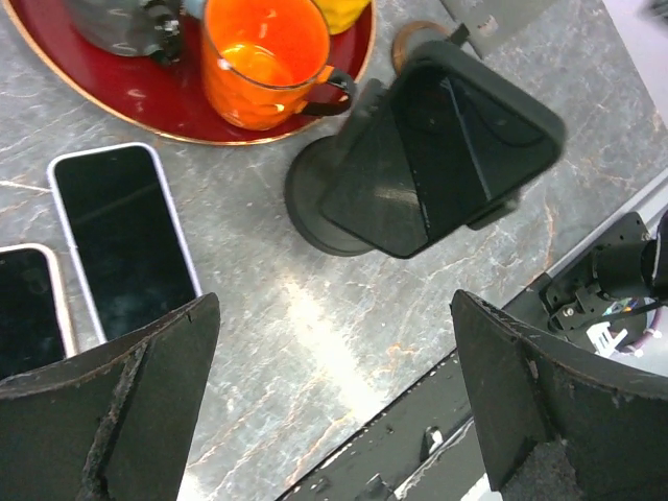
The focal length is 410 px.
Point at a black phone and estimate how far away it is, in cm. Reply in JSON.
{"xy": [453, 140], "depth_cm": 17.7}
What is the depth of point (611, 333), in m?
0.484
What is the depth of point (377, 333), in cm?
37.7
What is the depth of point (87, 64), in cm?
31.3
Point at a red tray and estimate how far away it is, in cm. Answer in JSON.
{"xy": [161, 99], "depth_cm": 33.0}
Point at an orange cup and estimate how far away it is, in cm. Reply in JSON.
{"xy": [265, 47], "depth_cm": 34.9}
